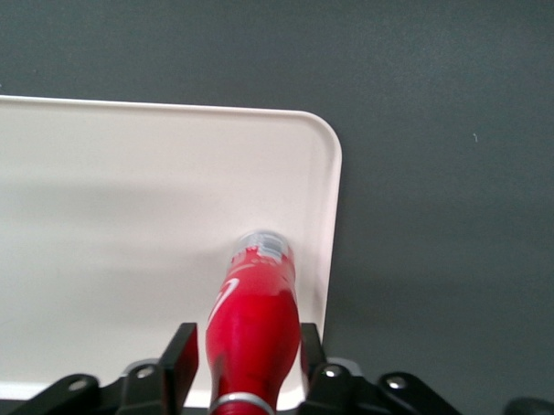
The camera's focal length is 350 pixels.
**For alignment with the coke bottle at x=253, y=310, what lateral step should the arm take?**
right 0.4 centimeters

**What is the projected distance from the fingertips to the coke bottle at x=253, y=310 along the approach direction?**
about 0.9 centimeters

